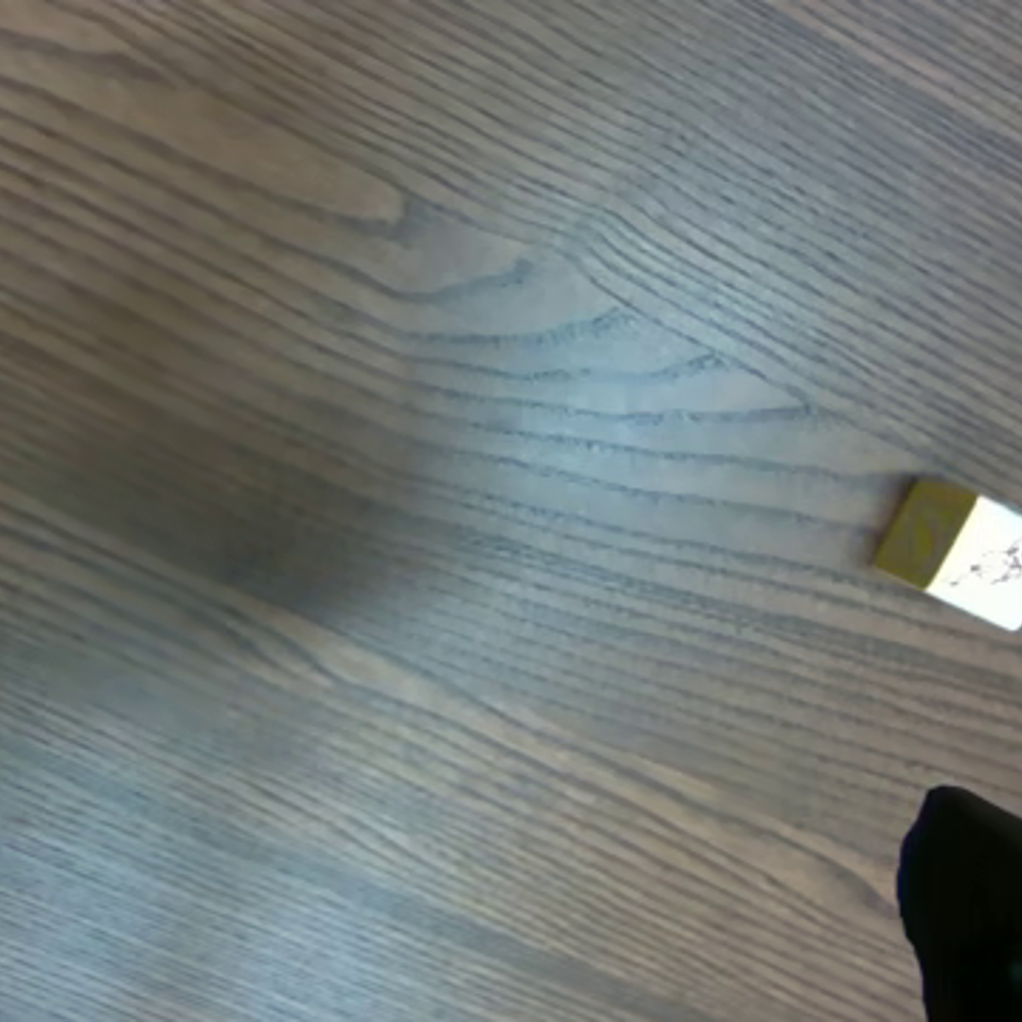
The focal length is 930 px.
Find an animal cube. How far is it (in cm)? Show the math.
Pixel: (966, 549)
Opposite edges: (946, 601), (995, 502)
Apparent span = sqrt((995 - 946)^2 + (601 - 502)^2) = 110 px
Physical span ≈ 3.0 cm
Depth = focal length * physical span / apparent span = 930 * 3.0 / 110 = 25.4 cm
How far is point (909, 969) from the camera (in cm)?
31.0
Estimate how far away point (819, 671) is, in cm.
28.8
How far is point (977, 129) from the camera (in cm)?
26.0
